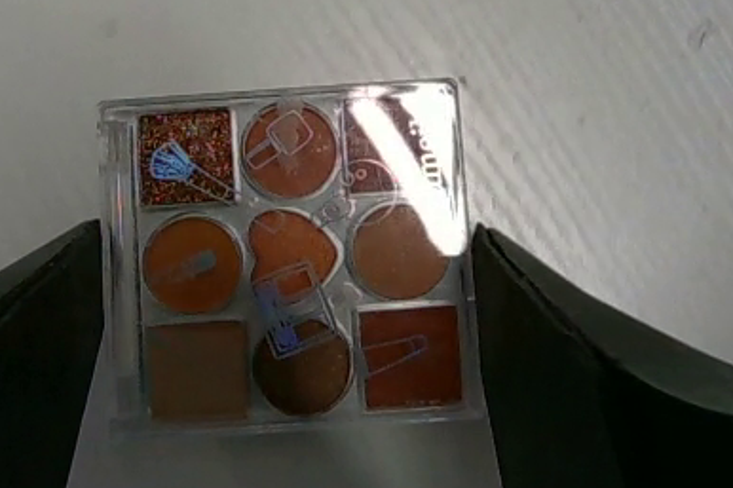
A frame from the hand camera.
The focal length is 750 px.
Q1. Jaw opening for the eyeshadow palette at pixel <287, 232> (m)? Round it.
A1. 0.07 meters.

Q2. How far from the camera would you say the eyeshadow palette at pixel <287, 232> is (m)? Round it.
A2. 0.14 meters.

